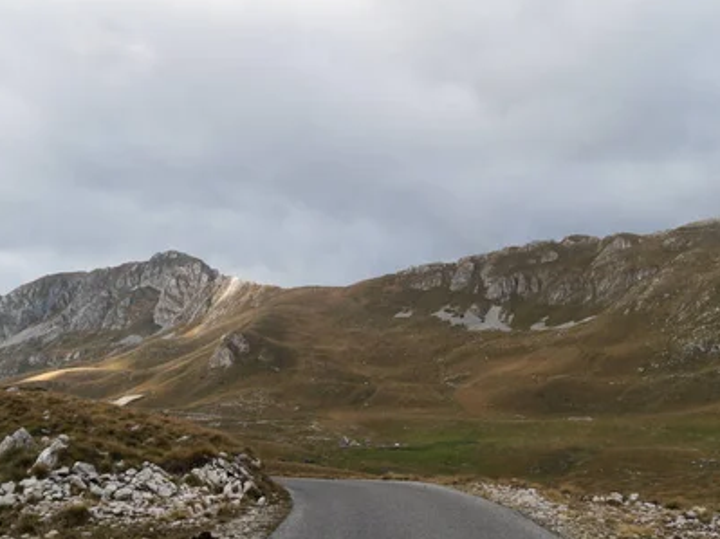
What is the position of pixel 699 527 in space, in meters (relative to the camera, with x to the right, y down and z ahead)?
(11.24, 8.59, 19.21)

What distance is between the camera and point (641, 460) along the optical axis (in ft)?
217

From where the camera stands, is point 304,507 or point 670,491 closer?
point 304,507

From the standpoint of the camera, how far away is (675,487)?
5003cm

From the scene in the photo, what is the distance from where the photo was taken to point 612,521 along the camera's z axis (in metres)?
19.8

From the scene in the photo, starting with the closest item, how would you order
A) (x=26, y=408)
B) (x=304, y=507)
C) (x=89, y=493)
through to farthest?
1. (x=89, y=493)
2. (x=304, y=507)
3. (x=26, y=408)

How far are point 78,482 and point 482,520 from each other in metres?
13.9

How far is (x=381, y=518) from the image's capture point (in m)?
19.4

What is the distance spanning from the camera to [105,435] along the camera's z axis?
2586cm

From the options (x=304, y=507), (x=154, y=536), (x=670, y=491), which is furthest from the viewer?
(x=670, y=491)

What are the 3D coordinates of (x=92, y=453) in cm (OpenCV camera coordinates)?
(-1065, 735, 2243)

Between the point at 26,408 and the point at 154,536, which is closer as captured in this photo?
the point at 154,536

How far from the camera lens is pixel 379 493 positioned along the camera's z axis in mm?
28414

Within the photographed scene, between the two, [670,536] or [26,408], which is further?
[26,408]

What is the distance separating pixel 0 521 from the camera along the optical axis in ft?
52.3

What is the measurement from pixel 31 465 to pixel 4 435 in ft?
16.1

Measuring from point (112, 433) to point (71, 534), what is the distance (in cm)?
1231

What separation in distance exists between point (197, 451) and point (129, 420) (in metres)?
5.96

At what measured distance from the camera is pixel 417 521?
18.6 metres

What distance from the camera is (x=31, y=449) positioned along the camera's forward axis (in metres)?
21.6

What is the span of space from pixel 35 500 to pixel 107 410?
48.4 ft

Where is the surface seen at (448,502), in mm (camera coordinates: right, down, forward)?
(3790, 10068, 24683)

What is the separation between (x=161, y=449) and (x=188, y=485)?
13.7 feet
